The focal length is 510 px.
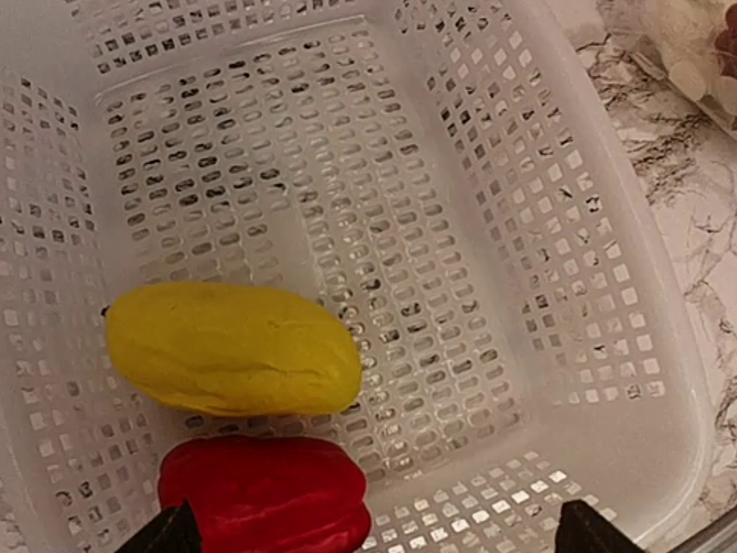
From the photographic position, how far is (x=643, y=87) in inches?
12.76

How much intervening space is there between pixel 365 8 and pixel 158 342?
0.23 m

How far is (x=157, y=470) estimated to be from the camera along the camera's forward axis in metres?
0.23

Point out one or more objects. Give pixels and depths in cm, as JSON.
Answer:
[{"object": "white perforated basket", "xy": [666, 350], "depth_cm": 18.1}, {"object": "red pepper", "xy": [269, 509], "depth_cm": 18.8}]

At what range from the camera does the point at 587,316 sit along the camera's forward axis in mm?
220

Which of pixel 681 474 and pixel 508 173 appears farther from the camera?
pixel 508 173

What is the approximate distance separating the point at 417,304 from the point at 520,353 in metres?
0.06

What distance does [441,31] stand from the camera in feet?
0.84

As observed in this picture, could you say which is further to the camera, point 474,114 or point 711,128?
point 711,128

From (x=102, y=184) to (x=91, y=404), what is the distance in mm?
129

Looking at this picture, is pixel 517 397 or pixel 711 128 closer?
pixel 517 397

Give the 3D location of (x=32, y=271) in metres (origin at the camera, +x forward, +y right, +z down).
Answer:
(0.190, -0.145, -0.002)

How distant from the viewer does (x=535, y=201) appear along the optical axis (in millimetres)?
232

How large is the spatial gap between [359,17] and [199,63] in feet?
0.34

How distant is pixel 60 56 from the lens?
0.757ft

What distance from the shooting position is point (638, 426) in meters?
0.20

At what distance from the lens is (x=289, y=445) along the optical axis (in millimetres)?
219

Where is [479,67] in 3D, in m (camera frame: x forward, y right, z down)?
(0.239, 0.056, -0.105)
